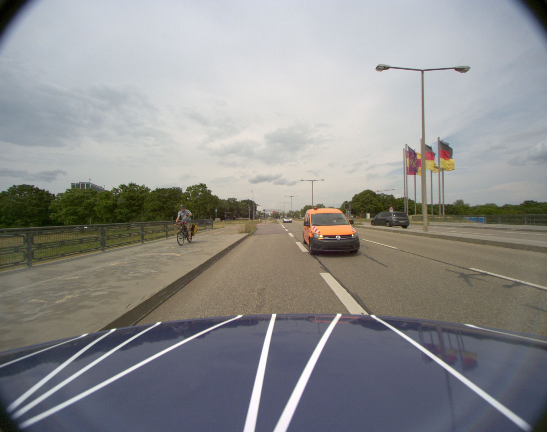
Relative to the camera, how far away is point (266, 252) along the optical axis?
8.78 metres

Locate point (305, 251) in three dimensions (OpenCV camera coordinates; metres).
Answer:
(1.56, 1.65, 9.58)

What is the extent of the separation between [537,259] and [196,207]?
51.4 m

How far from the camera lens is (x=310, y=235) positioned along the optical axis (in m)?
8.47

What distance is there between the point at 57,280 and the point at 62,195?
6943 centimetres

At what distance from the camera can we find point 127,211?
4886cm

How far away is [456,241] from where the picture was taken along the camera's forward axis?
9310 millimetres

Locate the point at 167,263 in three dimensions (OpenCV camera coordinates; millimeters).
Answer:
(-3472, 1467, 6234)

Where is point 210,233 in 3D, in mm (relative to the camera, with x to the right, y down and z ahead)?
(-5594, 1312, 16639)

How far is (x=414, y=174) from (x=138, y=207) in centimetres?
7388

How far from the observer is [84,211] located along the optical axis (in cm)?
4927

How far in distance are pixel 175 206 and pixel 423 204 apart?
5176 cm

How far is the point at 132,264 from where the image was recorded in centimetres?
618

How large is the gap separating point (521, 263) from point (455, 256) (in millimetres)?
1510

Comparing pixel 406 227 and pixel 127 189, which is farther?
pixel 127 189

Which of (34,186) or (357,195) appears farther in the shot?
(357,195)

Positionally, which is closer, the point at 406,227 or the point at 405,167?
the point at 406,227

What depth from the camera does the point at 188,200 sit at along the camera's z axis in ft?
151

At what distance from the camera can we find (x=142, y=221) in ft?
255

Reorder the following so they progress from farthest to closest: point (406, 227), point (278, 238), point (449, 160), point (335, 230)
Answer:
point (449, 160), point (406, 227), point (278, 238), point (335, 230)

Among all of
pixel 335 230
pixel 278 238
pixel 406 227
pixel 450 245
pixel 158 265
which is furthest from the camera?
pixel 406 227

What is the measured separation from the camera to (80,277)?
4.86m

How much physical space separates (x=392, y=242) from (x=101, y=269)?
13105 millimetres
